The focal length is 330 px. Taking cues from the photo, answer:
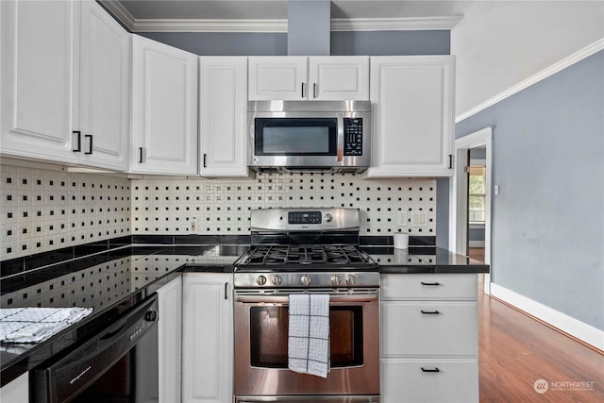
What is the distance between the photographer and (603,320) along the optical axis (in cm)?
270

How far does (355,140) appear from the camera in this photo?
1.97 m

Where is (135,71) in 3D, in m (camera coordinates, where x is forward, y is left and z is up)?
(1.80, 0.92, 0.72)

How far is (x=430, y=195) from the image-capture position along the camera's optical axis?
2.33 m

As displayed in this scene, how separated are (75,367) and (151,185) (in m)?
1.60

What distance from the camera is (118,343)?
3.62ft

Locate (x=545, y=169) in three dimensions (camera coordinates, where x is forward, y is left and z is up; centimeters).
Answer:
(342, -255, 34)

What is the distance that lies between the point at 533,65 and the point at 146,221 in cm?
387

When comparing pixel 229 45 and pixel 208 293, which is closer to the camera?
pixel 208 293

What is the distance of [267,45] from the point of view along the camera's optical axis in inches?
93.2

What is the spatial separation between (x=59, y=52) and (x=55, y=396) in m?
1.22

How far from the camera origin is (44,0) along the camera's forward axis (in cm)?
121

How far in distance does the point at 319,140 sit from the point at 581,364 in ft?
8.77

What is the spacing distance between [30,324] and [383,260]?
153 centimetres

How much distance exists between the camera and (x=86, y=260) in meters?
1.81

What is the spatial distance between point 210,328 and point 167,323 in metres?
0.25

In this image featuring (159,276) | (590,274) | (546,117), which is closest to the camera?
(159,276)

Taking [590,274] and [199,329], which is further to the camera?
[590,274]

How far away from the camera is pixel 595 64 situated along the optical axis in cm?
283

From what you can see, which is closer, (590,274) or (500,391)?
(500,391)

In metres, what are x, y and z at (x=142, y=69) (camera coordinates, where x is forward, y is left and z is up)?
(1.82, 0.89, 0.74)

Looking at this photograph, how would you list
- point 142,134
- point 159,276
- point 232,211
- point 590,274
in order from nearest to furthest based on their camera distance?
point 159,276
point 142,134
point 232,211
point 590,274

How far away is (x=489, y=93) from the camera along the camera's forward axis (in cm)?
418
